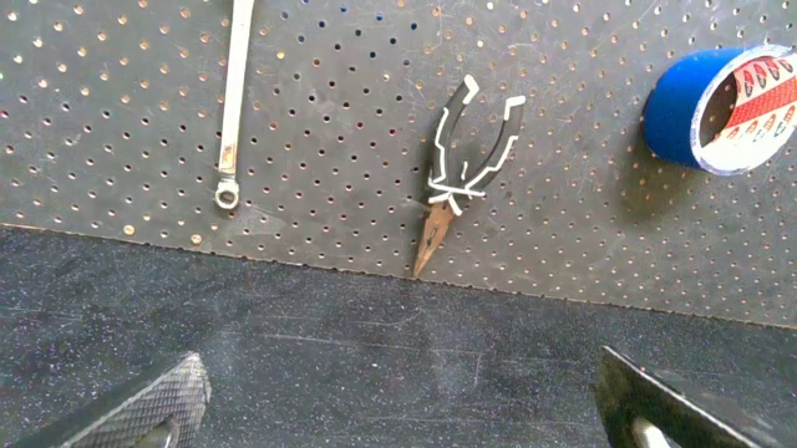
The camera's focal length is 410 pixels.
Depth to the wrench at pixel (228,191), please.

Around 329 millimetres

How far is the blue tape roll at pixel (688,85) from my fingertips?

Around 339 millimetres

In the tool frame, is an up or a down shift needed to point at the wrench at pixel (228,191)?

Down

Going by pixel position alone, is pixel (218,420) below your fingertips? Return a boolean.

True

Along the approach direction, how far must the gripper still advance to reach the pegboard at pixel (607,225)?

Around 277 millimetres

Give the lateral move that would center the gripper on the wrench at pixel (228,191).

Left: 147 millimetres

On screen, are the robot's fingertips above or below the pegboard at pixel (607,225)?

Below

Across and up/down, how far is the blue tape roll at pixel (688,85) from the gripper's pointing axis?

Right: 210 millimetres, then up: 34 millimetres

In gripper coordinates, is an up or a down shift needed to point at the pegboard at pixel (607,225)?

Down

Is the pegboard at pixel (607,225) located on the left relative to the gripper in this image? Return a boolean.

False

